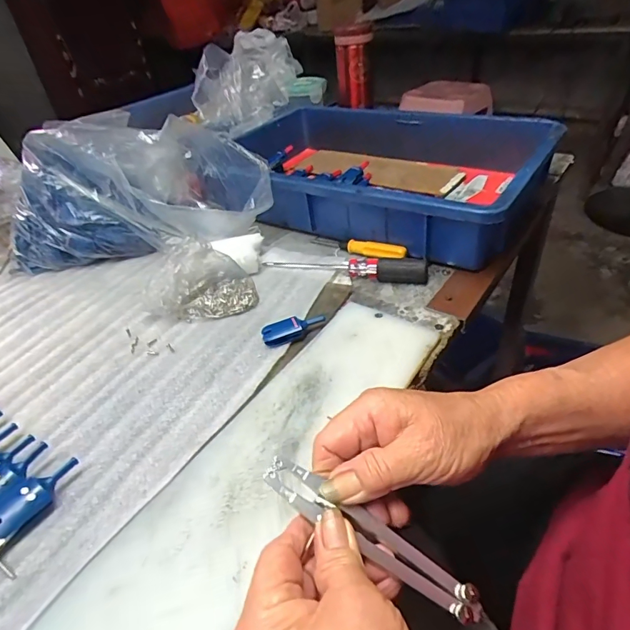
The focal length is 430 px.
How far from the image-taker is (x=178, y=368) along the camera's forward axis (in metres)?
0.369

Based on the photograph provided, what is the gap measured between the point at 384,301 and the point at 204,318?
0.583 feet

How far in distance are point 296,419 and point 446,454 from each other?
12.4cm

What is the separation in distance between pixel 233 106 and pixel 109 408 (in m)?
0.553

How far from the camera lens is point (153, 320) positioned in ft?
1.405

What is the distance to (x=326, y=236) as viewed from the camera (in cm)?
52.8

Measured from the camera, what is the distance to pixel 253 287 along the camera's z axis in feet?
1.437

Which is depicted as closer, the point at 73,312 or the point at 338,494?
the point at 338,494

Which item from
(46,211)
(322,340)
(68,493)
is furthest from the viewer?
(46,211)

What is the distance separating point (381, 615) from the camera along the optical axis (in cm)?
15.8

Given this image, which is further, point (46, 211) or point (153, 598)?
point (46, 211)

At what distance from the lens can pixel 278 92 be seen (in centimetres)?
74.7

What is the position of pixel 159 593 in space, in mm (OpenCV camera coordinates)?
(-82, 148, 228)

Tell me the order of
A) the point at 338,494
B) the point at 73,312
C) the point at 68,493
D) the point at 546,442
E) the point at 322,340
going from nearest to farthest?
the point at 338,494 < the point at 546,442 < the point at 68,493 < the point at 322,340 < the point at 73,312

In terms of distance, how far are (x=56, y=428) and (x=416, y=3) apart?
7.965 ft

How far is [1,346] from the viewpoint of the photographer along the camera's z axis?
418 millimetres

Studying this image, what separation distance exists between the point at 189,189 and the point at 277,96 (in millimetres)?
295

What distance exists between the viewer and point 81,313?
1.474ft

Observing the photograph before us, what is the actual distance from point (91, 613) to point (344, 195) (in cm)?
40.0

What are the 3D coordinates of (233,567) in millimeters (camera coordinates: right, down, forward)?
(-44, 137, 233)

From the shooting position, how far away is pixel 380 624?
0.508 feet

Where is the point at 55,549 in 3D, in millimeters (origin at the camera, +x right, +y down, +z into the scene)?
(-155, 141, 257)

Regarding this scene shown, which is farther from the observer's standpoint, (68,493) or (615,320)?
(615,320)
